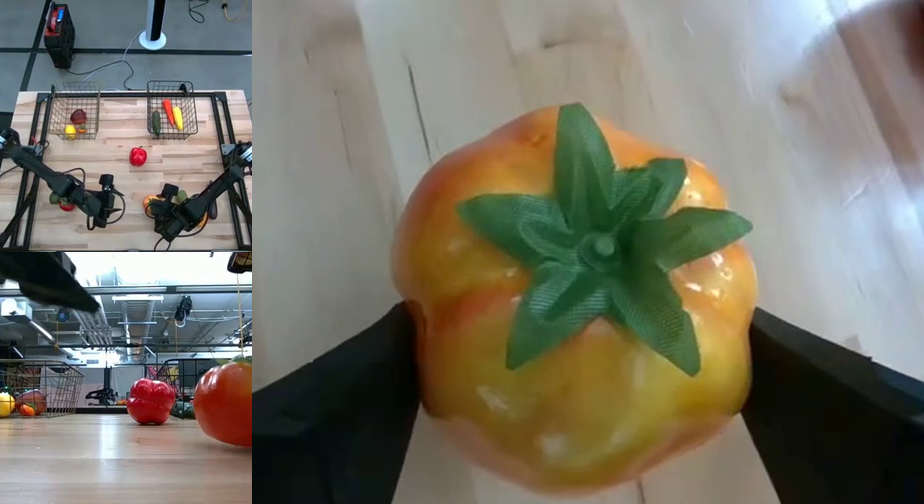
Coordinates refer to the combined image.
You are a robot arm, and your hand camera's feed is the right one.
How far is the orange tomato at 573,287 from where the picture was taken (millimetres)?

I'd say 77 millimetres.

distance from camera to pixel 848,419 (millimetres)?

I'd estimate 79 millimetres.

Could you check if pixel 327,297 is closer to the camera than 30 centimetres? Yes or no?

Yes.

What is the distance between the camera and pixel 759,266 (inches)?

Close to 6.4 inches.

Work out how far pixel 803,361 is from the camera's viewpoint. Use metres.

Somewhere near 0.088 metres.

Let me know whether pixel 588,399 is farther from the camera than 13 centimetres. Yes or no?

No.

